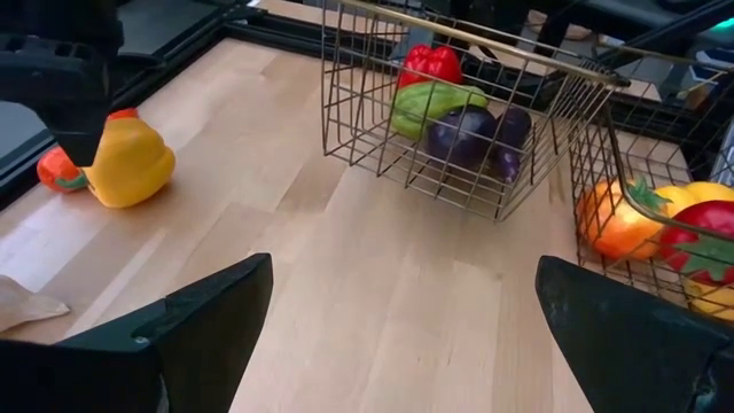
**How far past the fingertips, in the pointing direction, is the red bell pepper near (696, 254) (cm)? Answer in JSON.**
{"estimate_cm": 18.4}

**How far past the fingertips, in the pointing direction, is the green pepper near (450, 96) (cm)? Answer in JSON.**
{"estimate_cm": 26.7}

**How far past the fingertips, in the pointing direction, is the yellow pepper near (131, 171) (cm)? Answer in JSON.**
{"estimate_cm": 23.5}

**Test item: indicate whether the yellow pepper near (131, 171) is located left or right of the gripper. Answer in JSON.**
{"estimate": "left"}

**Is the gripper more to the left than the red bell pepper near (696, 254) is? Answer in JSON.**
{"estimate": true}

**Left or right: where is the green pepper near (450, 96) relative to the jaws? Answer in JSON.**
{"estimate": "right"}

